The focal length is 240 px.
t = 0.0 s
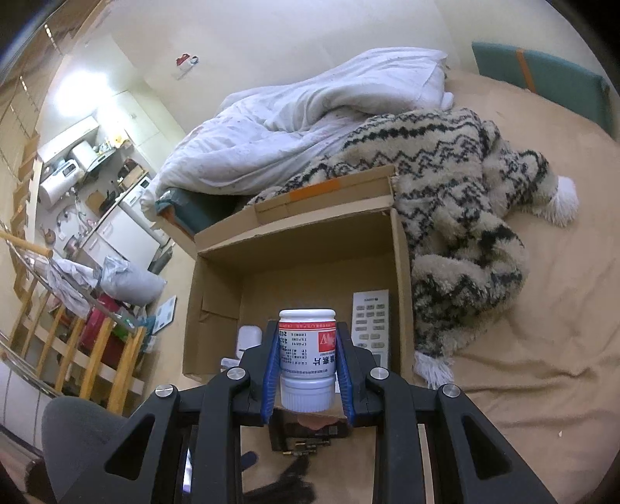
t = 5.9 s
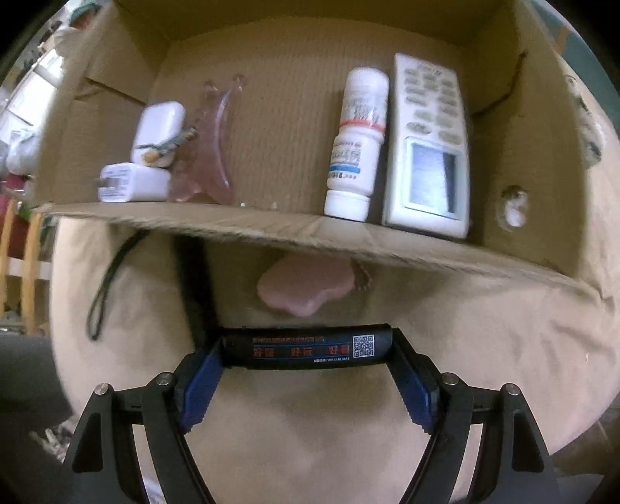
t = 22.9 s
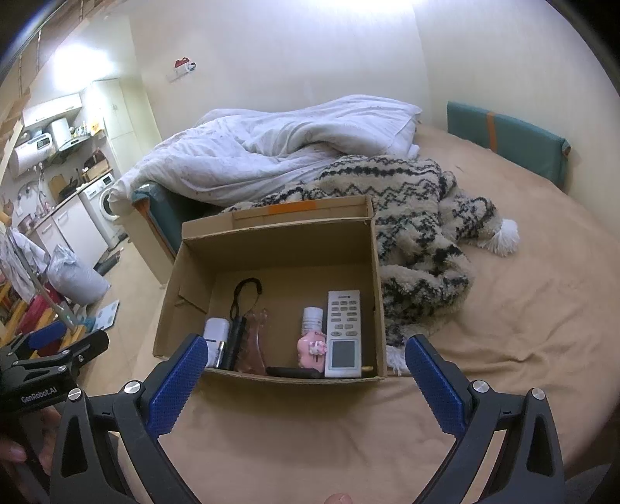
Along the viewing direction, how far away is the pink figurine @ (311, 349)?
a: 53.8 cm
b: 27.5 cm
b

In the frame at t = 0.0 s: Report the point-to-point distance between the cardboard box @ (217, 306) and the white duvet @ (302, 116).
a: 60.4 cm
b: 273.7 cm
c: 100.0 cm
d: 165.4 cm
a

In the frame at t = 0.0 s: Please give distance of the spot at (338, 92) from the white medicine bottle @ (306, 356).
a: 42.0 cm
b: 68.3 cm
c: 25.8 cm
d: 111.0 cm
b

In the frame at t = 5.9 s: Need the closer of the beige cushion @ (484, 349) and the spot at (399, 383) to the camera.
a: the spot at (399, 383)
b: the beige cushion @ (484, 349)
a

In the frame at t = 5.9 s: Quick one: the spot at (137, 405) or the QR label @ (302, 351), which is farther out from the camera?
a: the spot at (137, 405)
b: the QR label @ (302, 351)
b

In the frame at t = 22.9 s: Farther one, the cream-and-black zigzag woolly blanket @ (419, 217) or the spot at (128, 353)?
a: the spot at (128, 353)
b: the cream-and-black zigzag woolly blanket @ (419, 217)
a

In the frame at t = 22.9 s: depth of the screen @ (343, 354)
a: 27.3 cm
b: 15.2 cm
a

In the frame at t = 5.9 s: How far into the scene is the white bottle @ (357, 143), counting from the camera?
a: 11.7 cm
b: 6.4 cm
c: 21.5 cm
a

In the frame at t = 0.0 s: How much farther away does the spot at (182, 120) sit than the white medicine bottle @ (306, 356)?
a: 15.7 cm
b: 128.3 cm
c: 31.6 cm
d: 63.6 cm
b

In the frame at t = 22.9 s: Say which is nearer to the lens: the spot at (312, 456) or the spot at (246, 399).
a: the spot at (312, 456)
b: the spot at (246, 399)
a

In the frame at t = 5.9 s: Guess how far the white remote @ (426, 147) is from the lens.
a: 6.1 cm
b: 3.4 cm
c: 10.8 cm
c

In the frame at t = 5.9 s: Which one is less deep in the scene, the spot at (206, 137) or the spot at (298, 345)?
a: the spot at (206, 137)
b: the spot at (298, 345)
b

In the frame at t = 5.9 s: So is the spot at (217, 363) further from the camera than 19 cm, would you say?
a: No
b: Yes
a

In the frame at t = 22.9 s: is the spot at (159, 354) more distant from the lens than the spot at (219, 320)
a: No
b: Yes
a

